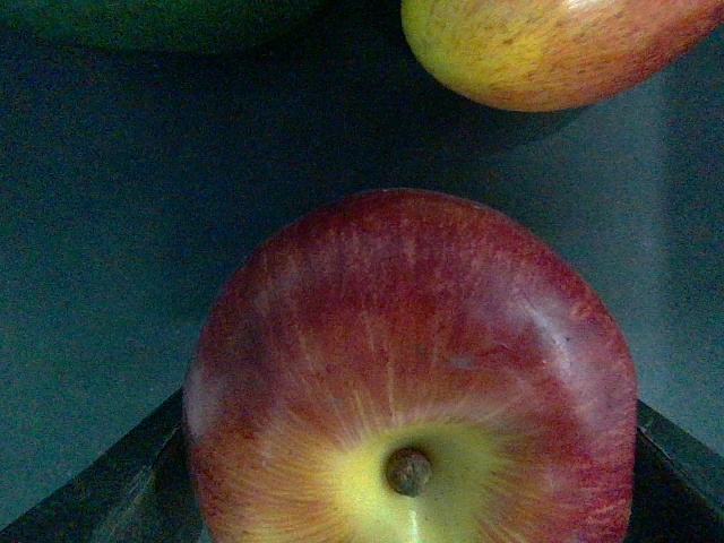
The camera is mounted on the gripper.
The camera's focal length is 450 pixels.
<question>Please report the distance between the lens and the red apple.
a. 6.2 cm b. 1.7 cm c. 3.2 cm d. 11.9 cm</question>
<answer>a</answer>
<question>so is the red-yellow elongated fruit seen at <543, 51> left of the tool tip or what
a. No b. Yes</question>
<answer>a</answer>
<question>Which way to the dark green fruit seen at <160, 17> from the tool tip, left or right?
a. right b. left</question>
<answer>b</answer>
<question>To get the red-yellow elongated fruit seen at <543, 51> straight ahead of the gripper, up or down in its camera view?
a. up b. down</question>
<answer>a</answer>
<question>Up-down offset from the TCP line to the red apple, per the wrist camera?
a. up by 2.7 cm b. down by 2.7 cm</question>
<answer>a</answer>
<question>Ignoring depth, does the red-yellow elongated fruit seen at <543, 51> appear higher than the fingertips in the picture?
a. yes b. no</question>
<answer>a</answer>
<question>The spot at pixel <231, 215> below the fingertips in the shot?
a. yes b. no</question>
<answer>b</answer>
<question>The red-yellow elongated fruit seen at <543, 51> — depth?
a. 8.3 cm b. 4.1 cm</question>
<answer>a</answer>
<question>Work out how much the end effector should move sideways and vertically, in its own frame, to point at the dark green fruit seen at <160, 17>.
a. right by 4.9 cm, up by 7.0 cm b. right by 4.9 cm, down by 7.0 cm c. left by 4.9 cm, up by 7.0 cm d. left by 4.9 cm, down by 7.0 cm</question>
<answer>c</answer>
